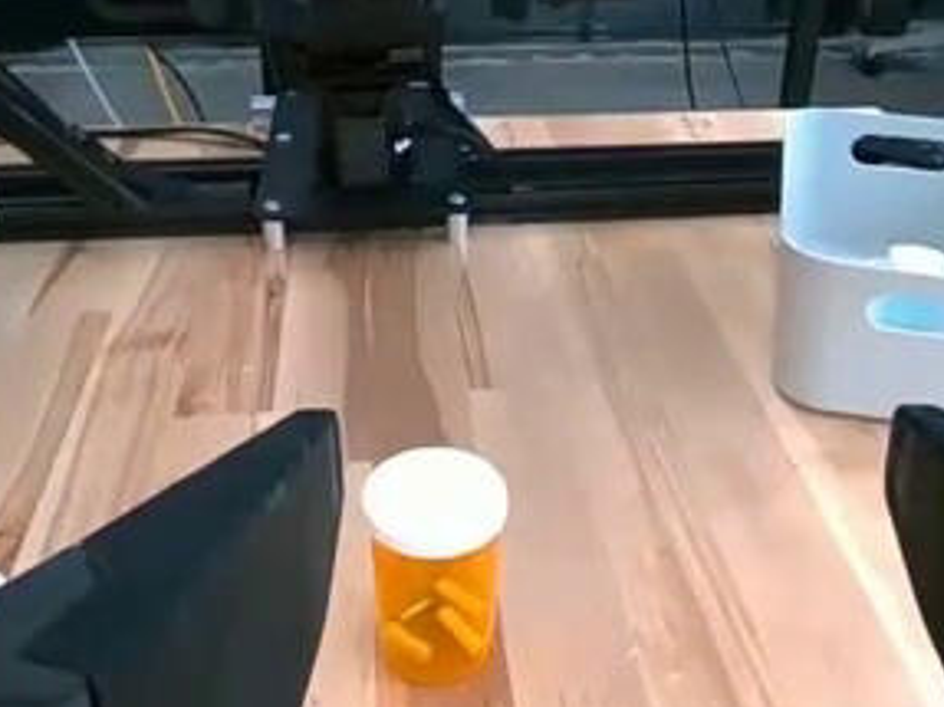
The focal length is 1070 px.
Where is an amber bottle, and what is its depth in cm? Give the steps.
Pixel: (435, 563)
Endpoints: (435, 448), (435, 685)
Size in pixels = 685 − 448 = 237 px
Real size ≈ 7.7 cm
Distance = focal length × real size ÷ size in pixels = 1070 × 7.7 ÷ 237 = 34.8 cm
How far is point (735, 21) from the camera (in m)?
3.49
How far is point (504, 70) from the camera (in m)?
3.41
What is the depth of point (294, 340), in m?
0.53
